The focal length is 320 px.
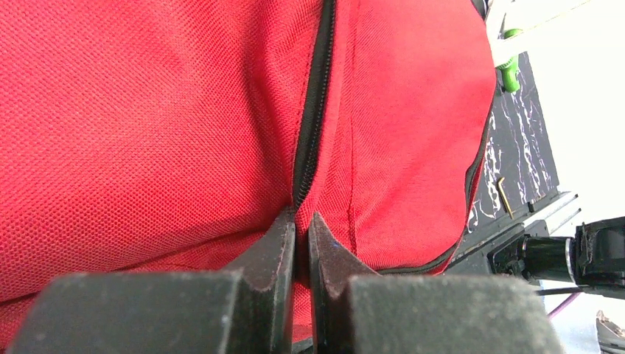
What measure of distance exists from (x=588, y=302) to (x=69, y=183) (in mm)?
832

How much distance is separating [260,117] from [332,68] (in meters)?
0.040

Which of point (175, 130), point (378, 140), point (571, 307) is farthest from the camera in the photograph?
point (571, 307)

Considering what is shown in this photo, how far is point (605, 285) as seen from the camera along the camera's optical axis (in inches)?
14.63

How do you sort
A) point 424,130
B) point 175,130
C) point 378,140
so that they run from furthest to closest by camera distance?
1. point 424,130
2. point 378,140
3. point 175,130

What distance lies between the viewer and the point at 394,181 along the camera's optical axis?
0.615 ft

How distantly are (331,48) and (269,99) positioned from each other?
3.9 centimetres

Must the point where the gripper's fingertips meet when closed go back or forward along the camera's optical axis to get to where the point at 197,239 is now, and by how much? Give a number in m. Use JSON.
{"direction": "back", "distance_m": 0.026}

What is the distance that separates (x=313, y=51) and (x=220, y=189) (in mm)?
75

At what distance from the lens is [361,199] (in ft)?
0.555

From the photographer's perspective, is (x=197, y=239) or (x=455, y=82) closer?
(x=197, y=239)

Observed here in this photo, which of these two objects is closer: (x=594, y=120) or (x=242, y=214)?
(x=242, y=214)

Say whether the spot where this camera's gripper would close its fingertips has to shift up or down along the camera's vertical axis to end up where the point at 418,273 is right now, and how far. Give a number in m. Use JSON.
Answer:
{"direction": "down", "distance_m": 0.046}

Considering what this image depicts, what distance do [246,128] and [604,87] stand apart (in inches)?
29.07

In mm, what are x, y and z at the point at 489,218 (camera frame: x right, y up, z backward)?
(257, -54, -444)

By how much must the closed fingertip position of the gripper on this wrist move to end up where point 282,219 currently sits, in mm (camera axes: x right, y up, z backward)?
(-7, 2, 22)

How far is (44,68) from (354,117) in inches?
5.05

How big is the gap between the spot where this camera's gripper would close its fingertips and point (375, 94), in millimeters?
84

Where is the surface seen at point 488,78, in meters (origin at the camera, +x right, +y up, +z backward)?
(0.145, 0.081, -0.252)

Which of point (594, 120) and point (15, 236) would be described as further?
point (594, 120)

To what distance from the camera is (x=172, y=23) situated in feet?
0.384

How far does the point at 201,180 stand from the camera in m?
0.120

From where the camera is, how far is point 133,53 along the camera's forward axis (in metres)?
0.109

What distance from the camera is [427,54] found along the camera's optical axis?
211 mm

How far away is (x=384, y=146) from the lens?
0.184 metres

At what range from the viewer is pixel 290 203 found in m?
0.144

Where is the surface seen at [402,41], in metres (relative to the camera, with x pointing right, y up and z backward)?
(0.059, 0.086, -0.197)
